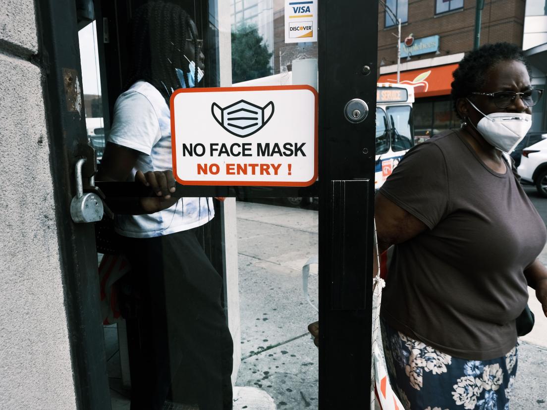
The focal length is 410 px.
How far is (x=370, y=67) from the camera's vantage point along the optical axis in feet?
3.21

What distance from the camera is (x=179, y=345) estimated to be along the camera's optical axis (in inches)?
77.7

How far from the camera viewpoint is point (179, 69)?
1492 millimetres

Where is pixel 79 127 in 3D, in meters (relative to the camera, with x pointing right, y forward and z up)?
(-0.52, 1.11, 0.21)

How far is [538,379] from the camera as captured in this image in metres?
2.77

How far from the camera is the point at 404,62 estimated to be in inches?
835

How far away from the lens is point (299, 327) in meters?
3.51

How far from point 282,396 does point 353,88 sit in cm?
222

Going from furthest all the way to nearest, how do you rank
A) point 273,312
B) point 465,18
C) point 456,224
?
1. point 465,18
2. point 273,312
3. point 456,224

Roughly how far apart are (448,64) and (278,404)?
20.2m

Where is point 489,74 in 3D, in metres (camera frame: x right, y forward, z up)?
(0.91, 1.73, 0.55)

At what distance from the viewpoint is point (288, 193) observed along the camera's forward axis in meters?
1.08

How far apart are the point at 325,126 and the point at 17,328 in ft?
2.89

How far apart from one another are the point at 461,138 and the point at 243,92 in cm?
104

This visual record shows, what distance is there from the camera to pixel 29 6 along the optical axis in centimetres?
99

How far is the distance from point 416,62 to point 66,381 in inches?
878

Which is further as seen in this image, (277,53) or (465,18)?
(465,18)

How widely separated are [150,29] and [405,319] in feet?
5.02

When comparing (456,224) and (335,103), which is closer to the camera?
(335,103)

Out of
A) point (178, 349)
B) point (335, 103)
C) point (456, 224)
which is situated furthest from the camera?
point (178, 349)

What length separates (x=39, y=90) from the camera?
1020 millimetres

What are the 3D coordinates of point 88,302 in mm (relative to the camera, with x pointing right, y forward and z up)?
(-519, 1166, -275)

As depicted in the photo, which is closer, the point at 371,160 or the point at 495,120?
the point at 371,160
